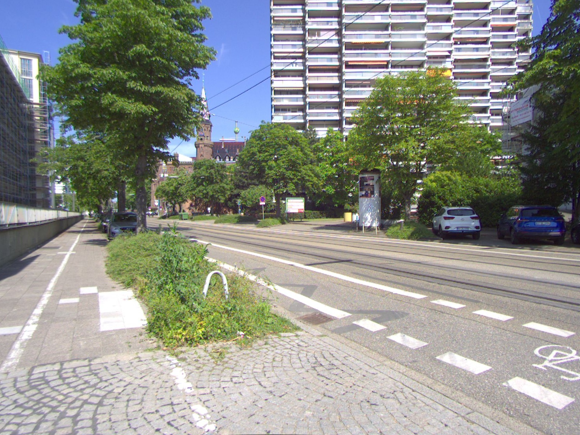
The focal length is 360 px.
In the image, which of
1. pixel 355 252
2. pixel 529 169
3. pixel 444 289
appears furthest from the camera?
pixel 529 169

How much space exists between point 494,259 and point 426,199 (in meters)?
17.9

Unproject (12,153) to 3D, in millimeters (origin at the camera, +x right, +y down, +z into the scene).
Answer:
(-43188, -9574, 53554)

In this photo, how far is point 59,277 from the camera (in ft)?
24.4

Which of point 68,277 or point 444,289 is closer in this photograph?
point 444,289

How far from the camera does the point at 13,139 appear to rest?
52.8m

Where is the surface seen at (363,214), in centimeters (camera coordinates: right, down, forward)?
(516, -19, 2567)

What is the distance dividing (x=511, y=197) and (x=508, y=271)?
1709 centimetres

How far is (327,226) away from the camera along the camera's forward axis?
2941 centimetres

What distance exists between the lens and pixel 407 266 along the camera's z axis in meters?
8.99

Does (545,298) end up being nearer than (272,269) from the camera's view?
Yes

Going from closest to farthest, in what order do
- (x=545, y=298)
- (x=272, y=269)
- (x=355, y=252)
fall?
(x=545, y=298) < (x=272, y=269) < (x=355, y=252)

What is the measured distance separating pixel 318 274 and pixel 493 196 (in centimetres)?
1962

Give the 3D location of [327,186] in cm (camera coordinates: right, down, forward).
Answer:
(488, -391, 4716)

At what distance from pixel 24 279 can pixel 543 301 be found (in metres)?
9.53

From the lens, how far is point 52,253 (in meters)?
11.5

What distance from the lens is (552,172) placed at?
18837 millimetres

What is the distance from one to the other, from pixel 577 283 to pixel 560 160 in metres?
13.7

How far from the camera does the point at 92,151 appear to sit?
71.9ft

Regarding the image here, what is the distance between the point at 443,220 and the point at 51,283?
1683 centimetres

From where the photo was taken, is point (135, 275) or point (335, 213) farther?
point (335, 213)

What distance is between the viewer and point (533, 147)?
2051cm

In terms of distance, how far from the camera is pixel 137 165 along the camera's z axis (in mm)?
13173
